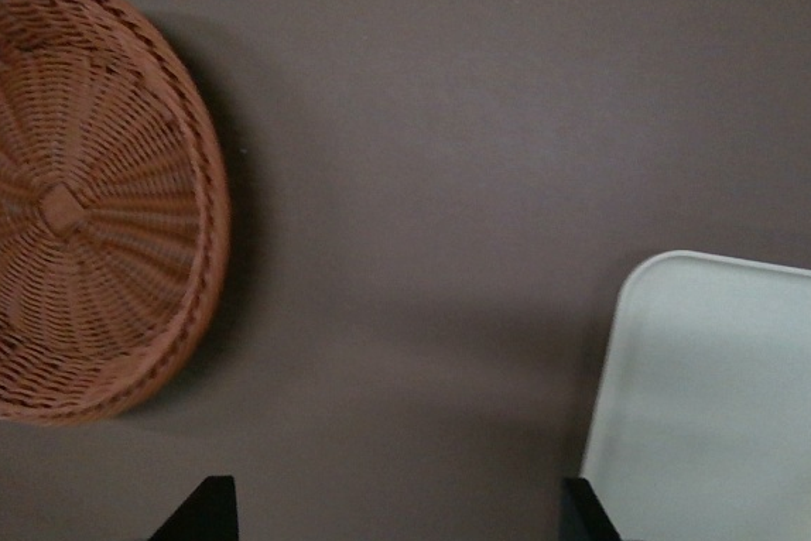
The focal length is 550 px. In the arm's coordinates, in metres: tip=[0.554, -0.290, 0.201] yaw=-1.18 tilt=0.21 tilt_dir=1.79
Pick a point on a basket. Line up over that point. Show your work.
Basket: pixel (72, 232)
Spot straight below the gripper: (485, 348)
Gap right in the image ≈ -0.298 m
Gap up in the image ≈ 0.080 m
Image right, in the arm's axes = (cos(yaw), sin(yaw)) = (cos(-1.18), sin(-1.18)) = (0.381, -0.925)
Image up, in the arm's axes = (-sin(yaw), cos(yaw)) = (0.925, 0.381)
Move = gap right × image right + gap up × image up = -0.298 × (0.381, -0.925) + 0.080 × (0.925, 0.381) = (-0.040, 0.306) m
Target = tip + move = (0.554, -0.290) + (-0.040, 0.306) = (0.514, 0.016) m
Length of the move = √((-0.040)² + 0.306²) = 0.309 m
Already lined up (within 0.02 m)? 0.309 ≥ 0.02, so no
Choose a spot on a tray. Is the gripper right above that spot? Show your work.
Tray: pixel (735, 386)
Spot straight below the gripper: (485, 348)
Gap right in the image ≈ 0.153 m
Gap up in the image ≈ -0.019 m
Image right, in the arm's axes = (cos(yaw), sin(yaw)) = (cos(-1.18), sin(-1.18)) = (0.381, -0.925)
Image up, in the arm's axes = (-sin(yaw), cos(yaw)) = (0.925, 0.381)
Move = gap right × image right + gap up × image up = 0.153 × (0.381, -0.925) + (-0.019) × (0.925, 0.381) = (0.041, -0.149) m
Target = tip + move = (0.554, -0.290) + (0.041, -0.149) = (0.595, -0.439) m
Length of the move = √(0.041² + (-0.149)²) = 0.155 m
Lined up (within 0.02 m)? 0.155 ≥ 0.02, so no
